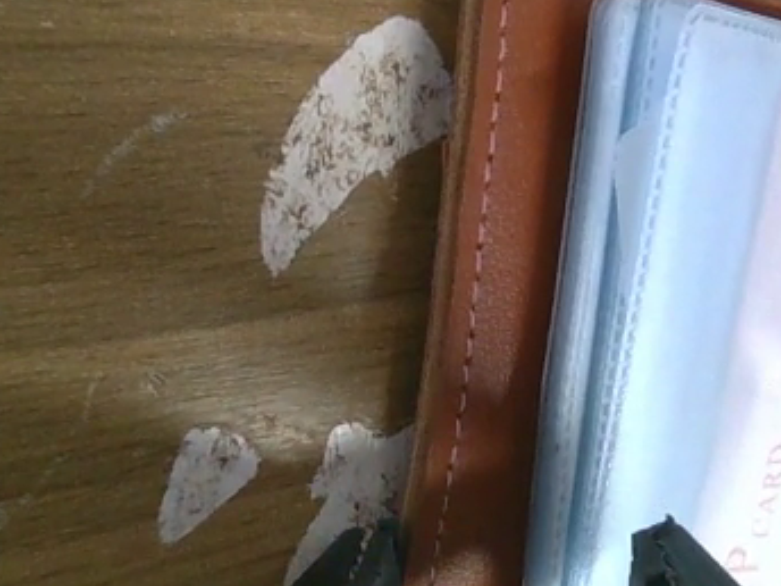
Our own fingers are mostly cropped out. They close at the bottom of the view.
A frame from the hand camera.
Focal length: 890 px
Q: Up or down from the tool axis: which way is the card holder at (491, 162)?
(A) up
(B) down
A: A
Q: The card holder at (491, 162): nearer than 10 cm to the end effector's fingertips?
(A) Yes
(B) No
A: A
